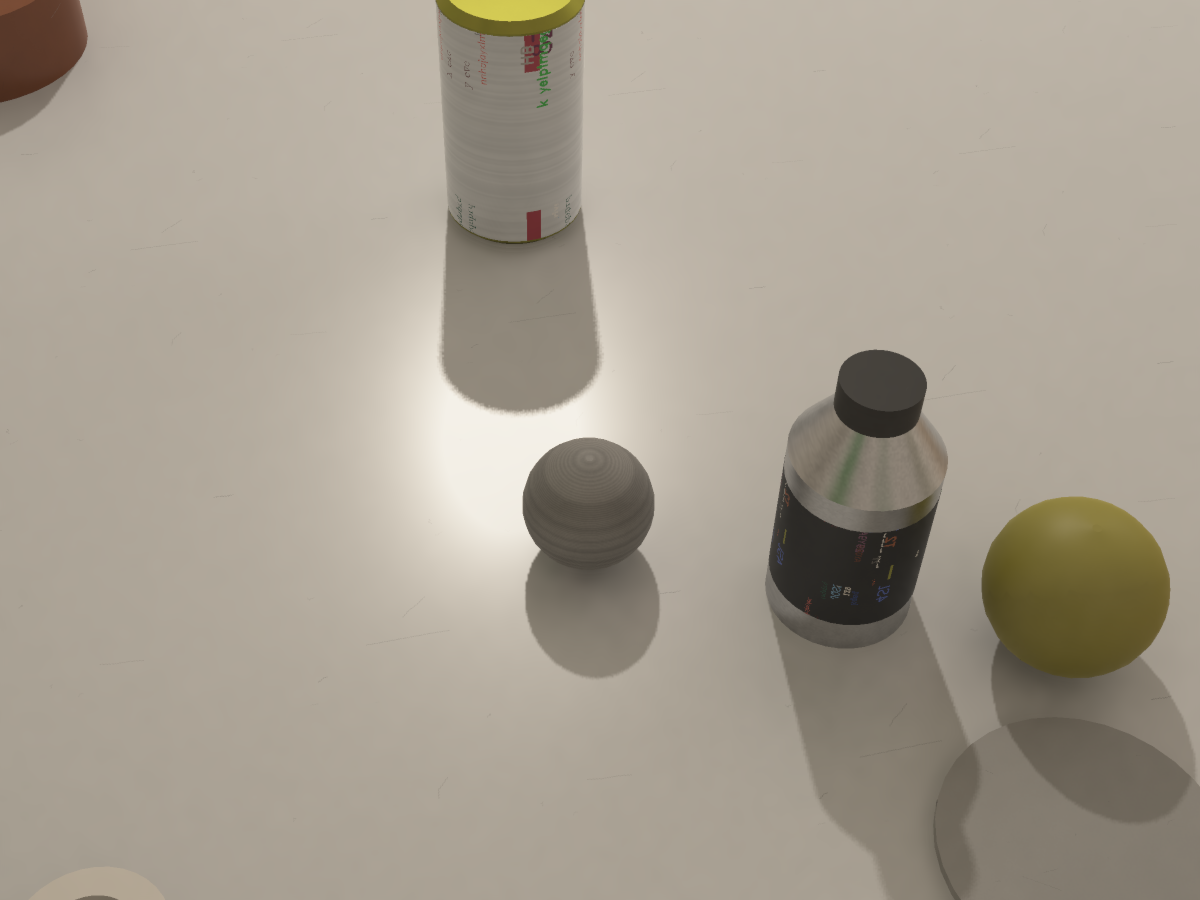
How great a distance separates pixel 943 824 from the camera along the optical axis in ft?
1.787

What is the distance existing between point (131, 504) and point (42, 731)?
0.109 m

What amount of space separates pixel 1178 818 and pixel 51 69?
0.661 m

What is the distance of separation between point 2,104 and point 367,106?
0.627ft

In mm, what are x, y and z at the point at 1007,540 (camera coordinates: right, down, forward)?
(148, 33, 572)

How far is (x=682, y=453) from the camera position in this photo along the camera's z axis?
668 mm

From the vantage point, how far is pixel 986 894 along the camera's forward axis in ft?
1.729

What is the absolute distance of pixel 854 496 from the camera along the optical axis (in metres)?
0.541

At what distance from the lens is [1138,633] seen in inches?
21.82

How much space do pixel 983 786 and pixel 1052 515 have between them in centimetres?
10.0

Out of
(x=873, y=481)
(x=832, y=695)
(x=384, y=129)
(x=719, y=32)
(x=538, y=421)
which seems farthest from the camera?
(x=719, y=32)

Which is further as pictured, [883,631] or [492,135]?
[492,135]

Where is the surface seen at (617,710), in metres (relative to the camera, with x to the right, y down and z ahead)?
(0.006, 0.096, 0.578)

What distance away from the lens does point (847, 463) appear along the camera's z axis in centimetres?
54.0

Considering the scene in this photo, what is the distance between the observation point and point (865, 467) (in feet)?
1.766

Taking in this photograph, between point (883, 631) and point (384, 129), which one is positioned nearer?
point (883, 631)

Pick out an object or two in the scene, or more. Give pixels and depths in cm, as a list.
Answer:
- bottle (856,505): 54.2 cm
- ball (1075,587): 54.8 cm

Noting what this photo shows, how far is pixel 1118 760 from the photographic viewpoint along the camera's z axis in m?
0.564
